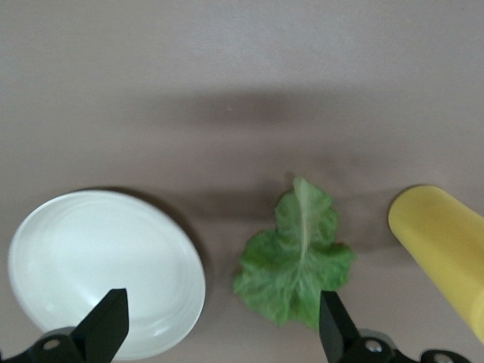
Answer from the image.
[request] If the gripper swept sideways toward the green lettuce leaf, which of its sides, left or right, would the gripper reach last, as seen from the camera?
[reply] Right.
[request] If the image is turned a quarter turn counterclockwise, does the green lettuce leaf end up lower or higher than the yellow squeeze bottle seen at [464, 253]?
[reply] Lower.
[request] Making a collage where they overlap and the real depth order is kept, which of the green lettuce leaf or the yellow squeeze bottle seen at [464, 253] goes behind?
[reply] The green lettuce leaf.
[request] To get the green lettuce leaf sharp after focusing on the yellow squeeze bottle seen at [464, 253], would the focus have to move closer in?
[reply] No.
